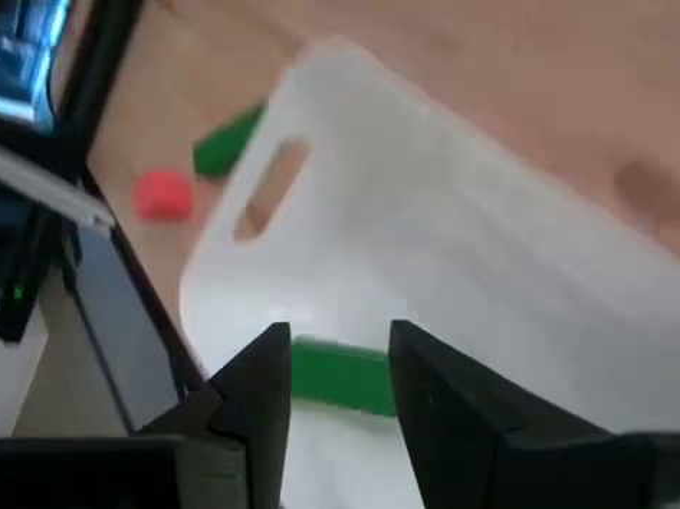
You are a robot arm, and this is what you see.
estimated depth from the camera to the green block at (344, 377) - 22.2 centimeters.
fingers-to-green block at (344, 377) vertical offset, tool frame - 7.4 centimeters down.
